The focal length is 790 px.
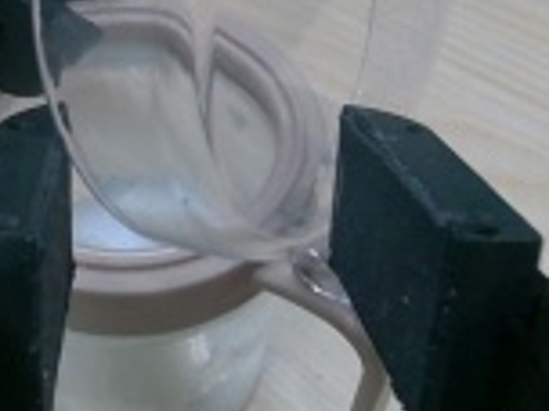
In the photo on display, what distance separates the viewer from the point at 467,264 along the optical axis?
0.247ft

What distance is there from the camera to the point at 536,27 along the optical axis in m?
0.338

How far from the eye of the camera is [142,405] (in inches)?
8.28

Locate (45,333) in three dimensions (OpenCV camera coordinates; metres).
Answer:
(-0.022, 0.012, 0.073)

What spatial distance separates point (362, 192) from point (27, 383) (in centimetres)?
4.3

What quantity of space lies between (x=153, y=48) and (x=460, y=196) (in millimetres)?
49

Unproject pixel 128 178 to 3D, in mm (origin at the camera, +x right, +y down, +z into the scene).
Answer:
(-21, -4, 109)

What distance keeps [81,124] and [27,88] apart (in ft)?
0.223

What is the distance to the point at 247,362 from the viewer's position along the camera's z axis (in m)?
0.226

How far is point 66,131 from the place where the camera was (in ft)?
0.307

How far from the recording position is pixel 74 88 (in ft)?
0.317

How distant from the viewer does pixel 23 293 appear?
0.229 ft

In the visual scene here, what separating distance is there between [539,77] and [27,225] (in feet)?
0.926

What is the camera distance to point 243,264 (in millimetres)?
138

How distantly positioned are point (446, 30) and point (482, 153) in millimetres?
64

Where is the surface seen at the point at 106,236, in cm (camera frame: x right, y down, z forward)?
(-3.1, 0.6, 14.3)

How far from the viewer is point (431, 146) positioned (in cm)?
9.2
